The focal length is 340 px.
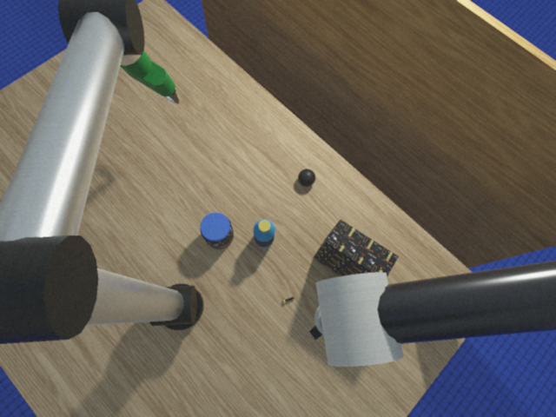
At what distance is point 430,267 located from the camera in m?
1.023

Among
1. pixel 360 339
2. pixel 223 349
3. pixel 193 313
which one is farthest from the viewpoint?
pixel 223 349

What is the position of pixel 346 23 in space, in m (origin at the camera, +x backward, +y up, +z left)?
(-0.996, 0.535, -0.198)

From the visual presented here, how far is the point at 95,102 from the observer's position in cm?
43.5

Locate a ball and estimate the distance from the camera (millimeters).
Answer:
(307,177), 1038 millimeters

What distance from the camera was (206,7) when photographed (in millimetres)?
1517

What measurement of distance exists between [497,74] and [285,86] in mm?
876

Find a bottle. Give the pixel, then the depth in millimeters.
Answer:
(264, 233), 905 millimeters

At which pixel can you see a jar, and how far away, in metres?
(216,230), 0.921 metres

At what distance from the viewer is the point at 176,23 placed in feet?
4.151

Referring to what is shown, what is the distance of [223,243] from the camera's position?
956mm

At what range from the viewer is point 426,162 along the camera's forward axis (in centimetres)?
114.7

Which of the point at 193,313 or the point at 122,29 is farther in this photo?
the point at 193,313

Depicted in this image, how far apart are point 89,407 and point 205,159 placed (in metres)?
0.741

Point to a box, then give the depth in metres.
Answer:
[354, 253], 0.809 metres

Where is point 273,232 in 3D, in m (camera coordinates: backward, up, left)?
(-0.925, -0.064, 0.013)

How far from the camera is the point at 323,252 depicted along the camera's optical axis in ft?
2.946

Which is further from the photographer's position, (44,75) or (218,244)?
(44,75)

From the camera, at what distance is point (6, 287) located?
26.6 centimetres

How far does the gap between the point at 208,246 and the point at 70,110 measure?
651 millimetres

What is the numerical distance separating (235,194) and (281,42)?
0.636m
